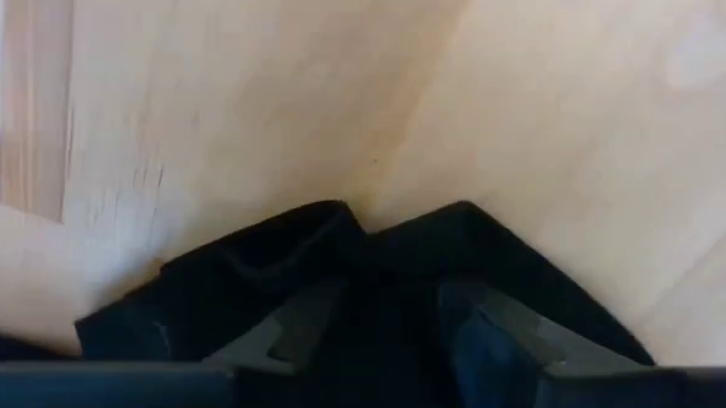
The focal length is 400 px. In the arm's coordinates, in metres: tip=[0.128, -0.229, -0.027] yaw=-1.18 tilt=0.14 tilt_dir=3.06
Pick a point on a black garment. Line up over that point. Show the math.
Black garment: at (335, 267)
Where the gripper would land: (398, 286)
Offset right in the image ≈ -0.016 m
Offset up in the image ≈ 0.011 m
Image right, in the arm's axes = (cos(yaw), sin(yaw)) = (cos(-1.18), sin(-1.18)) = (0.381, -0.925)
Image up, in the arm's axes = (-sin(yaw), cos(yaw)) = (0.925, 0.381)
Move = offset right × image right + offset up × image up = -0.016 × (0.381, -0.925) + 0.011 × (0.925, 0.381) = (0.004, 0.019) m
Goal = tip + move = (0.128, -0.229) + (0.004, 0.019) = (0.132, -0.210) m
Length of the move = √(0.004² + 0.019²) = 0.019 m
Lined up before the move (within 0.02 m)? 0.019 < 0.02, so yes
